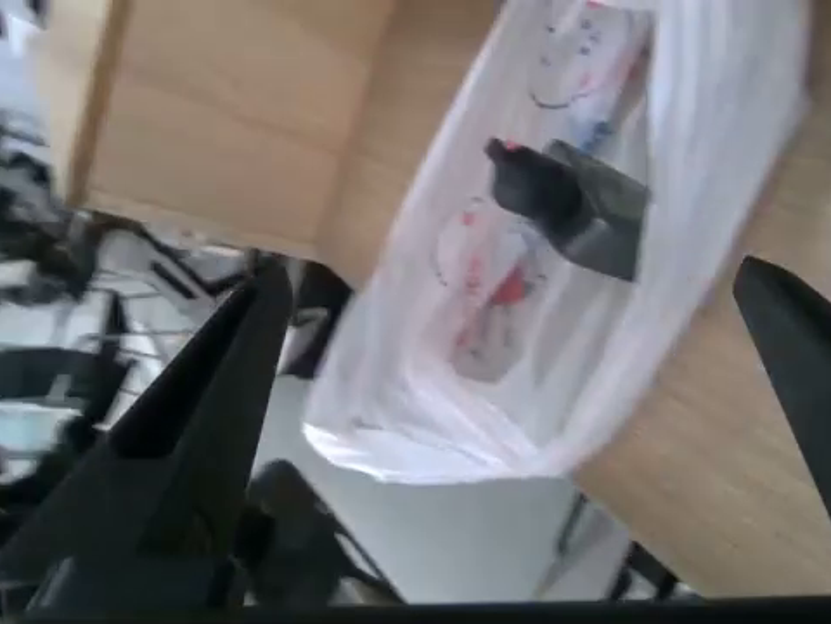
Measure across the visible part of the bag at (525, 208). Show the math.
True size: about 19.8 cm
Edges: (427, 157), (700, 299)
Size in the image = sqrt((700 - 427)^2 + (299 - 157)^2) = 308 px
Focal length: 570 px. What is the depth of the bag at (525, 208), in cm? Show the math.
Distance from the camera = focal length * true size / size in the image = 570 * 19.8 / 308 = 36.6 cm
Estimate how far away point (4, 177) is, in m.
1.551
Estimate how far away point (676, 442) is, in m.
0.312
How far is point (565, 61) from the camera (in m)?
0.370
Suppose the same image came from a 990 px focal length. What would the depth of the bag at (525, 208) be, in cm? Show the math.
Distance from the camera = focal length * true size / size in the image = 990 * 19.8 / 308 = 63.6 cm
